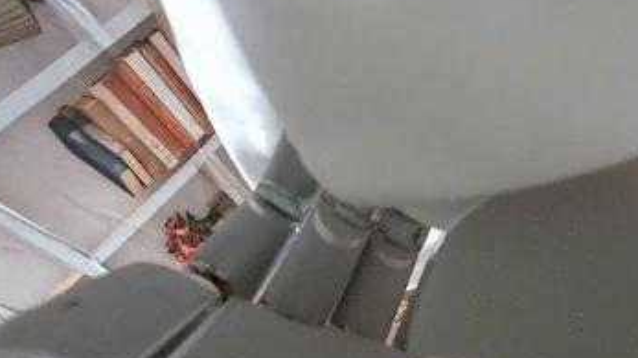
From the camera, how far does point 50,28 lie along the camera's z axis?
494 mm

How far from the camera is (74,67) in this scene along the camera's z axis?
515 millimetres

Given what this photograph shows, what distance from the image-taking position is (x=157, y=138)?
58.0 centimetres

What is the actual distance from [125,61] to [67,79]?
6.0cm

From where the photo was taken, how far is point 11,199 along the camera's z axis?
515 mm

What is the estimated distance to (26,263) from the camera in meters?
0.536

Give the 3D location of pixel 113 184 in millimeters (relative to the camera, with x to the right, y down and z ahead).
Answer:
(-243, 11, 566)

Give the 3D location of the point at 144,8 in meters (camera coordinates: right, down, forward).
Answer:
(-0.186, -0.173, 0.532)

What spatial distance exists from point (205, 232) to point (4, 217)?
21.9 centimetres

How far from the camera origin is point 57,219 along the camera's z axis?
54.3 centimetres

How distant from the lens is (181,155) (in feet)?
1.975

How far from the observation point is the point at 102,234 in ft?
1.880

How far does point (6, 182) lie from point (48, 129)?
0.216 ft

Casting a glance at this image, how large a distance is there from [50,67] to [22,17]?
0.044 m

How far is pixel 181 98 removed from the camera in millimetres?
582

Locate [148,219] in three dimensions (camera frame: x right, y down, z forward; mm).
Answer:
(-219, 54, 601)
